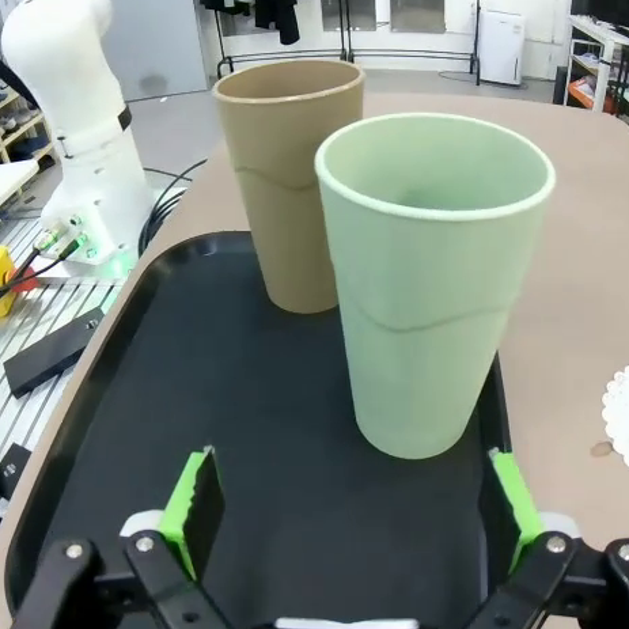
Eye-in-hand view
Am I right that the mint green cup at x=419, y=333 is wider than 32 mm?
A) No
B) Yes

B) Yes

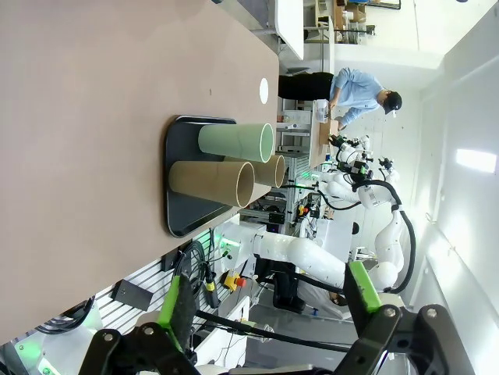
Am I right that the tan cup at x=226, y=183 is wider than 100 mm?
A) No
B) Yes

A) No

